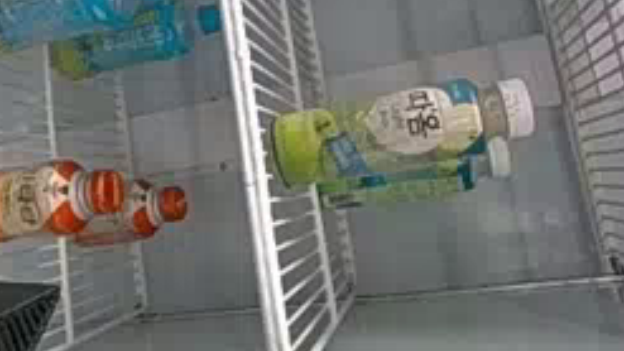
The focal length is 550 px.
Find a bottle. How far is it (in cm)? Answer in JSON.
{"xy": [410, 130], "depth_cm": 37.2}
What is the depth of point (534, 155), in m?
0.623
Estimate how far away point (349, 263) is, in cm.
65.2
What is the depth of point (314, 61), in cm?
69.7
